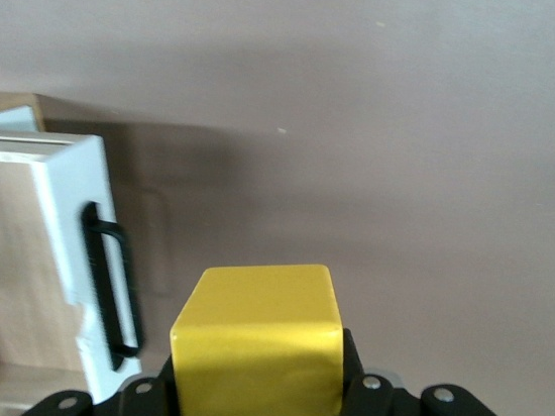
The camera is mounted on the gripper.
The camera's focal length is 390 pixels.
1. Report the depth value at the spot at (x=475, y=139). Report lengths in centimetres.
41.6 cm.
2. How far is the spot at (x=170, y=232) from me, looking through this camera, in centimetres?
55.0 cm.
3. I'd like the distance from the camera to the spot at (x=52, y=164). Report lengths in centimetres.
32.5 cm.
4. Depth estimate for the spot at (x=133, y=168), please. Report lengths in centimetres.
51.7 cm.
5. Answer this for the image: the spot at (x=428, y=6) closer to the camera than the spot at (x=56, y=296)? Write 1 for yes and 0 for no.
1
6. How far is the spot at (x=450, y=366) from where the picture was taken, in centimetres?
54.9 cm.
